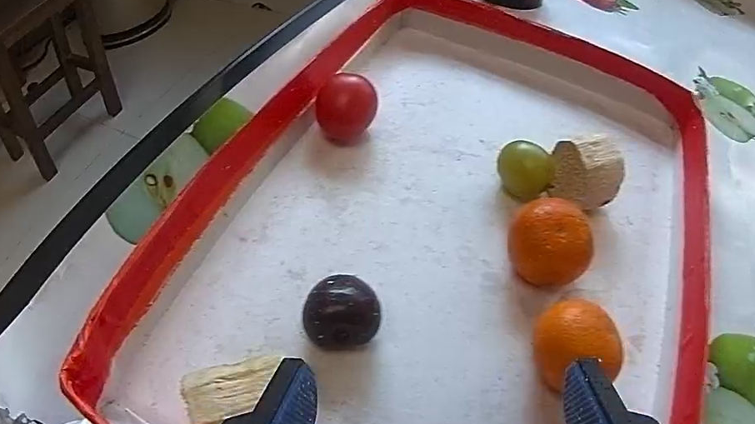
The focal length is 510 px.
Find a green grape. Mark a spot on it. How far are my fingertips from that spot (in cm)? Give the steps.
Where the fingertips would meet: at (437, 369), depth ≈ 13.1 cm
Green grape: at (525, 168), depth ≈ 22.8 cm
Forward = object depth − fingertip depth = 22.8 − 13.1 = 9.7 cm
Right of the fingertips ≈ 4.0 cm
Down from the fingertips ≈ -6.5 cm
Straight-line distance = √(forward² + right² + down²) = √(9.7² + 4.0² + (-6.5)²) = 12.3 cm
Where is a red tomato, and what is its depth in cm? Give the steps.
Position in the image: (346, 107)
Edges: (333, 143), (356, 74)
Span in pixels = √((356 − 333)² + (143 − 74)²) = 73 px
Real span ≈ 3.6 cm
Depth = focal length × real span / span in pixels = 510 × 3.6 / 73 = 25.2 cm
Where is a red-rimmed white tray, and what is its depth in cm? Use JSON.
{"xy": [696, 222], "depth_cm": 23.1}
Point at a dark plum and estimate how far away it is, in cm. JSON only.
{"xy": [342, 311], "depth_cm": 16.9}
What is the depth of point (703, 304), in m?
0.19
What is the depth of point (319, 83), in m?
0.25
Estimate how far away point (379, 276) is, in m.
0.20
